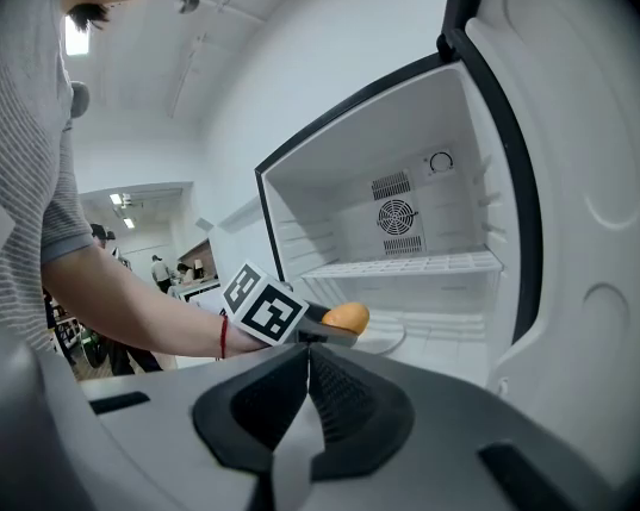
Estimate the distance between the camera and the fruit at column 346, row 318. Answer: 11.0 inches
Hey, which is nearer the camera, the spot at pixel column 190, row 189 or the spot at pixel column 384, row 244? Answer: the spot at pixel column 384, row 244
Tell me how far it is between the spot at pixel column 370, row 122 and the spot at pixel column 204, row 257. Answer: 140.1 inches
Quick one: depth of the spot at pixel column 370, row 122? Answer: 8.9 inches
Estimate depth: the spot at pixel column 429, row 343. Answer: 12.1 inches
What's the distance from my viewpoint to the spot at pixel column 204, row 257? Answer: 117.6 inches
